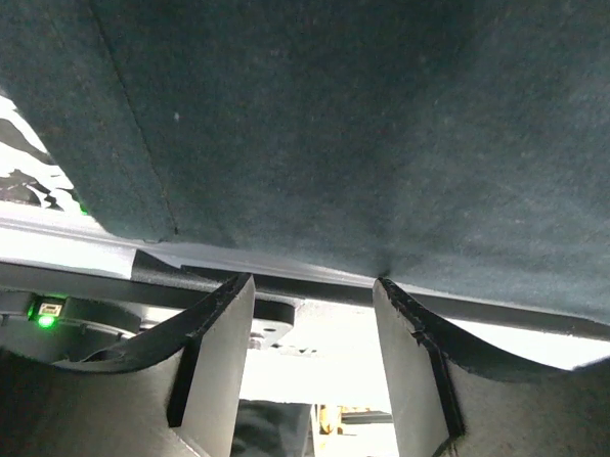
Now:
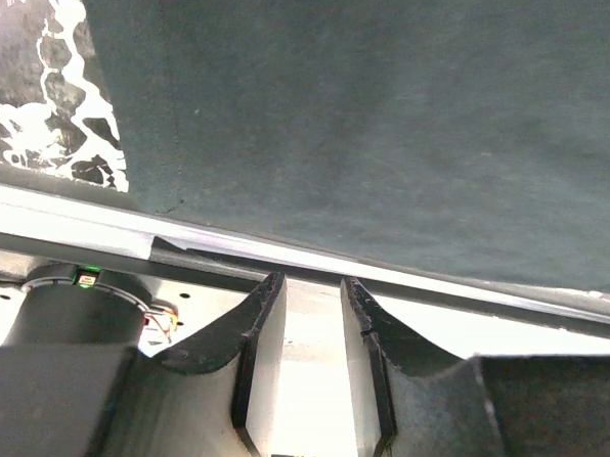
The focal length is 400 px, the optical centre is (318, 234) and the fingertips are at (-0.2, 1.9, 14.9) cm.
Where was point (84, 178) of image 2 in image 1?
[11, 197]
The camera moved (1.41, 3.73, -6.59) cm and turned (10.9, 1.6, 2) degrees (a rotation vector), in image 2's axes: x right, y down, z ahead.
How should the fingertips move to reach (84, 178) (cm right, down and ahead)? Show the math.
Same point in image 1: (11, 197)
Lens distortion: small
With the camera's turn undone = (11, 197) rotated by (-10.9, -1.6, -2) degrees = (-8, 285)
Parallax in y = 285 - 178 = 107 px
Pixels from centre = 285 - 234 = 51 px
Depth = (focal length * move down - pixels from centre * move ahead) / parallax = (400 * 3.73 - 51 * (-6.59)) / 107 = (1492 - (-336.09)) / 107 = 1828.09 / 107 = 17.1 cm
Right of the camera = (x - centre x) * depth / focal length = (84 - 318) * 17.1 / 400 = -10.0 cm
Down from the camera = (y - centre y) * depth / focal length = (178 - 234) * 17.1 / 400 = -2.4 cm
Offset = (right, down, depth) - fingertips = (-10.0, -2.4, 17.1) - (-0.2, 1.9, 14.9) = (-9.8, -4.3, 2.2) cm
Between the fingers? no
